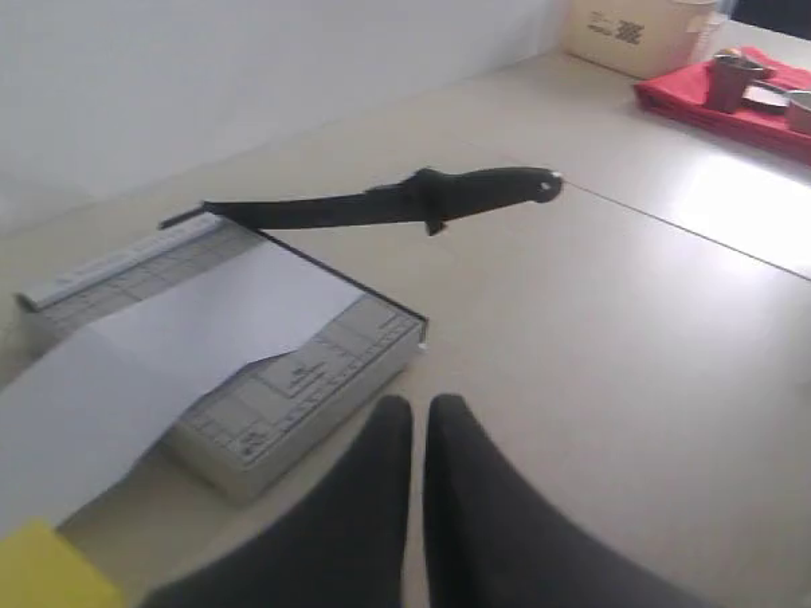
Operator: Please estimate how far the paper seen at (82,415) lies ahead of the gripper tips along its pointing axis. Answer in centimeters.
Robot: 22.9
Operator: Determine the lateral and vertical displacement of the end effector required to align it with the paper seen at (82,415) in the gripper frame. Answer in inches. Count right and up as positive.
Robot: [-7.6, -5.1]
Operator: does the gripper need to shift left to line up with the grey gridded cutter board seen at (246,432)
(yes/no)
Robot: yes
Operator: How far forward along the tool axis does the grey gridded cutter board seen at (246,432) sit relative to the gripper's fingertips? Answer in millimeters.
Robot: 227
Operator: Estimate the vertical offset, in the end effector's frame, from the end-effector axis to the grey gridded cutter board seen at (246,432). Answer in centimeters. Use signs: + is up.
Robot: -14.1
